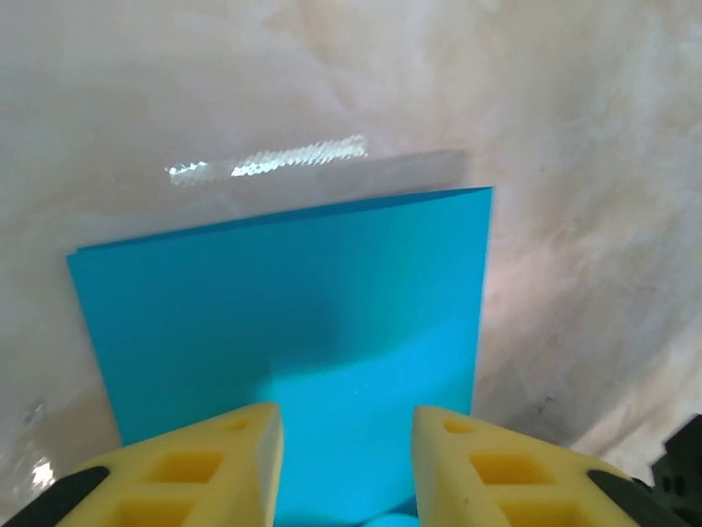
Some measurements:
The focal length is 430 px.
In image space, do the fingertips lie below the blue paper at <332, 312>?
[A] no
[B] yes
[B] yes
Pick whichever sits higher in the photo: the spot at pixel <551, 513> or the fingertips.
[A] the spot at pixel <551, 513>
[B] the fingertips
[B] the fingertips
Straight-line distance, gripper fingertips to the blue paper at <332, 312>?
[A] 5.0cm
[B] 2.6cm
[B] 2.6cm
